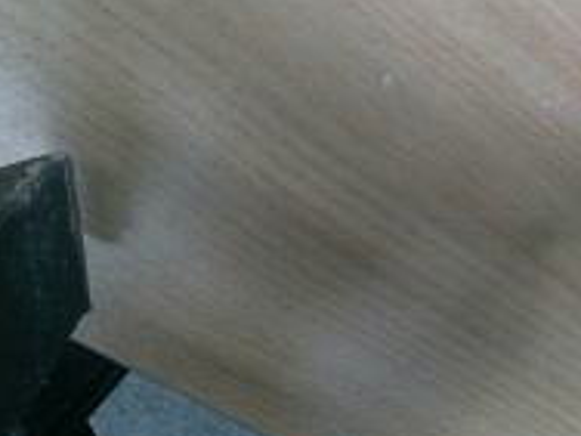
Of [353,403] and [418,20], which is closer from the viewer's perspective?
[418,20]

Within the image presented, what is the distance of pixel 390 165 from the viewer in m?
0.101

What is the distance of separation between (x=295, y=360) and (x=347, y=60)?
52 mm

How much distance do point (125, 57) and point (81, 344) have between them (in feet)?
0.159

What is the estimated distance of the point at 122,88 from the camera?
0.317ft

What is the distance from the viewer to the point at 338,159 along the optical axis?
0.332 ft

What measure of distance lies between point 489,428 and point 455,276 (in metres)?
0.033

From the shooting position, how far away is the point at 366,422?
12.2 cm

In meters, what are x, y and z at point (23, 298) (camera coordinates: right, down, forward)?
(-0.029, 0.008, 0.076)

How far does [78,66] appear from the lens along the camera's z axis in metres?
0.095

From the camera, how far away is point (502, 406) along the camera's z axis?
0.397 feet

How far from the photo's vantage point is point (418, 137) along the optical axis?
0.099 m

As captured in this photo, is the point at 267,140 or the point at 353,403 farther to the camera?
the point at 353,403

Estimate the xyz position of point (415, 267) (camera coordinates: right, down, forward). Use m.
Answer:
(0.021, 0.008, 0.109)

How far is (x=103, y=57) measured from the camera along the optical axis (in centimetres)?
9.5

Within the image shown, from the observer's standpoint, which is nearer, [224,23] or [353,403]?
[224,23]

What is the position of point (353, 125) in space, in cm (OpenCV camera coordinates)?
(1.0, -1.4, 9.9)

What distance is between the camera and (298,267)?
109mm

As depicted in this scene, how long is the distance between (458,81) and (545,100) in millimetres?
14

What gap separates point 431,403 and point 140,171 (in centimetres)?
6.4

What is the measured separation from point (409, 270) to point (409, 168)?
1.8cm
